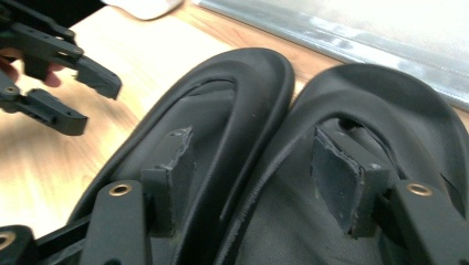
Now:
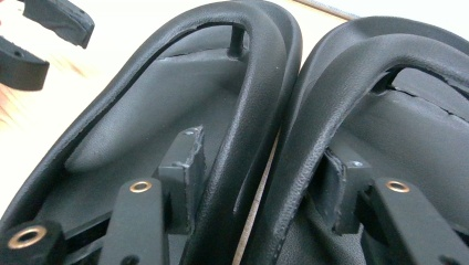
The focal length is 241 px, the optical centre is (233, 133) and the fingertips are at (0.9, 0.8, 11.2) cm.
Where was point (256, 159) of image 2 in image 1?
[242, 175]
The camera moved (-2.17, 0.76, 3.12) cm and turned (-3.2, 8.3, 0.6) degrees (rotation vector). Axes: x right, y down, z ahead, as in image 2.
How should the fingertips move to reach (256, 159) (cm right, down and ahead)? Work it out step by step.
Match in image 1: (242, 175)
Lens distortion: small
With the camera's turn undone = (242, 175) rotated by (3.2, -8.3, -0.6) degrees = (207, 161)
Shift in x = 207 - 256 = -49 px
Pixels from centre = 207 - 233 = -26 px
Depth = (focal length * move right - pixels from centre * move ahead) / shift = (241 * (-2.17) - (-26) * 3.12) / (-49) = (-522.97 - (-81.12)) / (-49) = -441.85 / (-49) = 9.0 cm
Right of the camera = (x - centre x) * depth / focal length = (256 - 233) * 9.0 / 241 = 0.9 cm
Down from the camera = (y - centre y) * depth / focal length = (159 - 133) * 9.0 / 241 = 1.0 cm
From the fingertips = (right, down, depth) - fingertips = (0.9, 1.0, 9.0) - (0.9, 0.8, 11.2) = (0.0, 0.2, -2.2) cm
Is that point where the fingertips would close? yes
